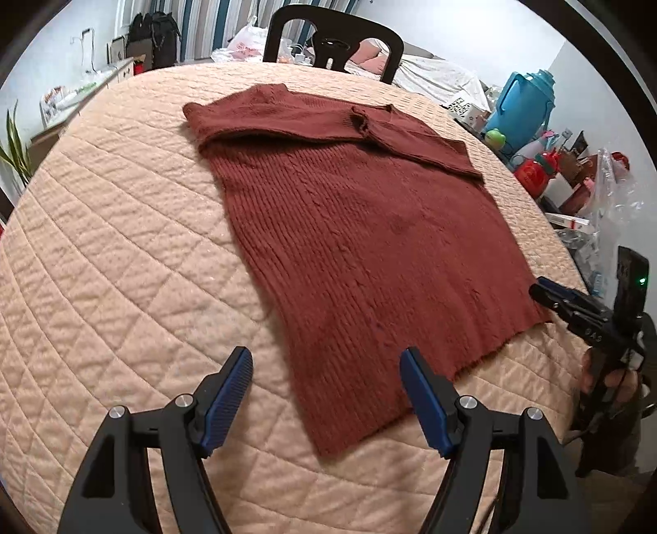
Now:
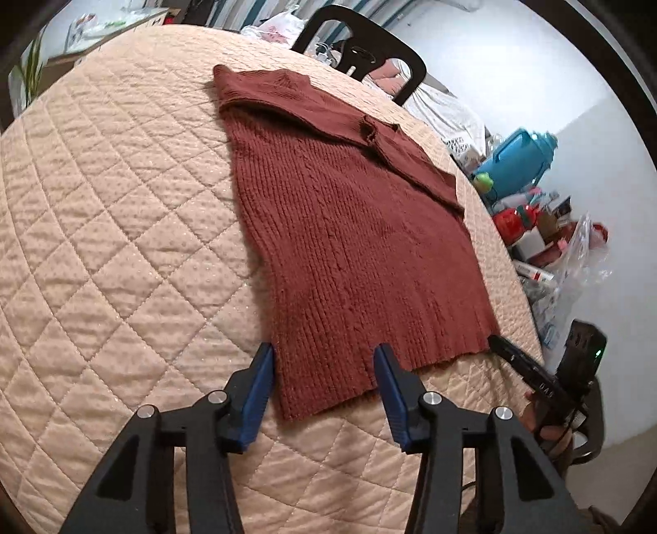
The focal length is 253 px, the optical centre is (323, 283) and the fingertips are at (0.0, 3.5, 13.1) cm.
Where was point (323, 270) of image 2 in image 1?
[341, 292]
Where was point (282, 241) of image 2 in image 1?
[289, 274]
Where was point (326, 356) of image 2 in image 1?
[358, 384]
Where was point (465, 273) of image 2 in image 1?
[498, 245]
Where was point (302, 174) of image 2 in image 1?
[299, 192]
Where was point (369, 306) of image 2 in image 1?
[399, 316]
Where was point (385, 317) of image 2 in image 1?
[419, 324]
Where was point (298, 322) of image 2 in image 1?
[323, 357]
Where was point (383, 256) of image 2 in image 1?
[405, 256]
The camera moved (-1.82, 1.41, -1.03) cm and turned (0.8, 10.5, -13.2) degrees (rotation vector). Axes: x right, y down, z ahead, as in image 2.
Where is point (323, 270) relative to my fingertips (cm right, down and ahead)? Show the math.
Match in image 1: (341, 292)
Lens distortion: small
With the camera's turn undone = (341, 292) rotated by (-0.8, -10.5, 13.2) degrees = (292, 294)
Disparity in x = 292 - 323 = -31 px
Pixels from centre = 292 - 323 = -31 px
Depth = (focal length * move right - pixels from centre * move ahead) / disparity = (253 * (-1.82) - (-31) * (-1.03)) / (-31) = (-460.46 - 31.93) / (-31) = -492.39 / (-31) = 15.9 cm
Right of the camera = (x - centre x) * depth / focal length = (323 - 323) * 15.9 / 253 = 0.0 cm
Down from the camera = (y - centre y) * depth / focal length = (270 - 283) * 15.9 / 253 = -0.8 cm
From the fingertips = (right, down, depth) - fingertips = (0.0, -0.8, 15.9) - (0.0, 3.5, 13.1) = (0.0, -4.3, 2.8) cm
Would closing now pinch that exact spot? no
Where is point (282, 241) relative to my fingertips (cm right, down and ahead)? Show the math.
Match in image 1: (289, 274)
Lens distortion: small
With the camera's turn undone = (289, 274) rotated by (-0.8, -10.5, 13.2) degrees = (243, 264)
Disparity in x = 243 - 282 = -39 px
Pixels from centre = 243 - 323 = -80 px
Depth = (focal length * move right - pixels from centre * move ahead) / disparity = (253 * (-1.82) - (-80) * (-1.03)) / (-39) = (-460.46 - 82.4) / (-39) = -542.86 / (-39) = 13.9 cm
Right of the camera = (x - centre x) * depth / focal length = (282 - 323) * 13.9 / 253 = -2.3 cm
Down from the camera = (y - centre y) * depth / focal length = (241 - 283) * 13.9 / 253 = -2.3 cm
From the fingertips = (right, down, depth) - fingertips = (-2.3, -2.3, 13.9) - (0.0, 3.5, 13.1) = (-2.3, -5.8, 0.8) cm
Would closing now pinch that exact spot? no
